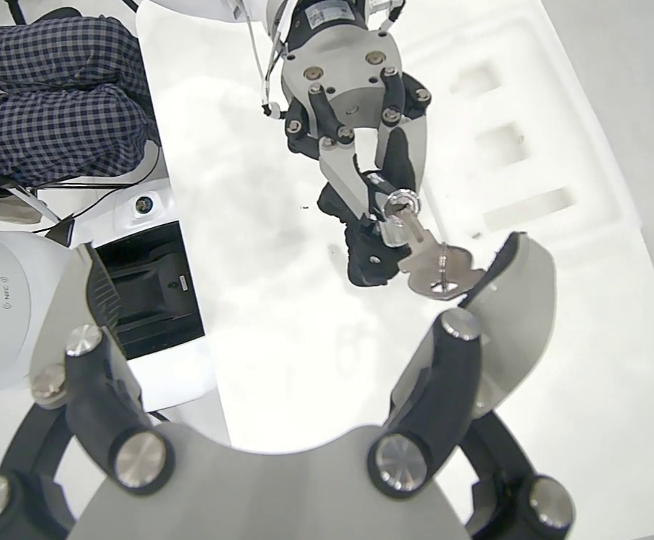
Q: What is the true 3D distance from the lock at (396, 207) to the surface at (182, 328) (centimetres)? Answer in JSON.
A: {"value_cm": 80.0}
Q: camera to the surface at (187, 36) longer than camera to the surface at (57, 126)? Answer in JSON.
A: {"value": false}
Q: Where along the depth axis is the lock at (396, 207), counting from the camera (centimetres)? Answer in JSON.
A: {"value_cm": 17.0}
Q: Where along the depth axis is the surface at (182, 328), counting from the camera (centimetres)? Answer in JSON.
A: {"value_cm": 83.9}
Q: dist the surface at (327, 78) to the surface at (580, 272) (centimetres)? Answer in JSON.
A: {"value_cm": 42.6}
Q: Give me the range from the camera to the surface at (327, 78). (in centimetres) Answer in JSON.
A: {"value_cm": 19.7}
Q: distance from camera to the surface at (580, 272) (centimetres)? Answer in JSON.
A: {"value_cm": 45.5}
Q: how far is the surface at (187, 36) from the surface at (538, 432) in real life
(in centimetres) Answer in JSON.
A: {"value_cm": 79.5}
